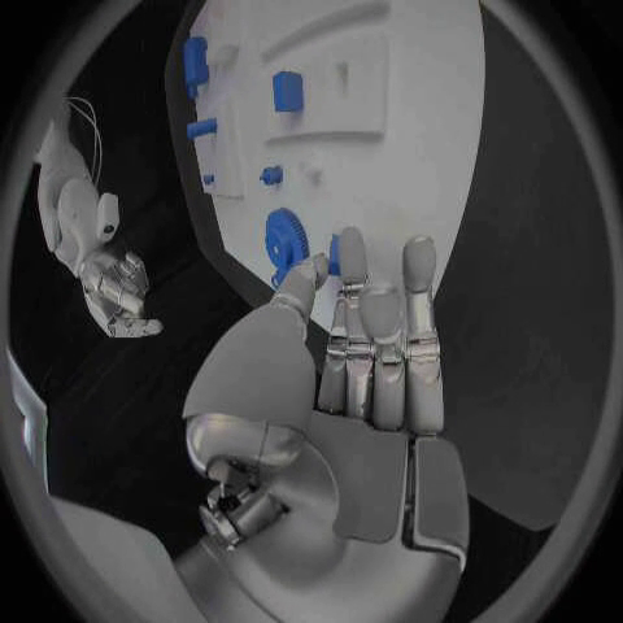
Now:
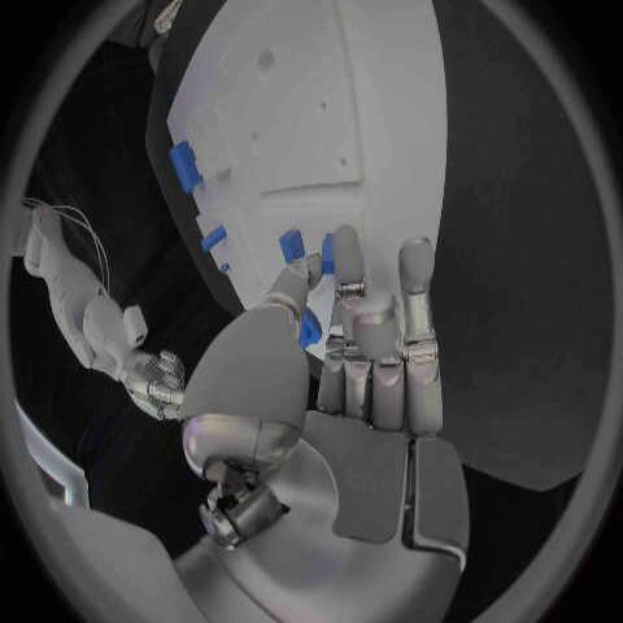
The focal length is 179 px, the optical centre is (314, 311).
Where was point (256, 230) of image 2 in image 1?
[250, 115]
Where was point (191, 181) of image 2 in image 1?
[197, 73]
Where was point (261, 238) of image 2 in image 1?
[253, 123]
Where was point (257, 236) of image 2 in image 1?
[249, 123]
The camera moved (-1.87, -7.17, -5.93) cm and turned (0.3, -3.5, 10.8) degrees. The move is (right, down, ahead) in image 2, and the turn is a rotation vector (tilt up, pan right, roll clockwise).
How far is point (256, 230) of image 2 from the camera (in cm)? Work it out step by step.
Same point in image 1: (250, 115)
Lens distortion: too large to triangulate
Depth ≈ 20.1 cm
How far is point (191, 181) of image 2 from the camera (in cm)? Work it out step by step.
Same point in image 1: (197, 73)
Lens distortion: too large to triangulate
Depth ≈ 18.8 cm
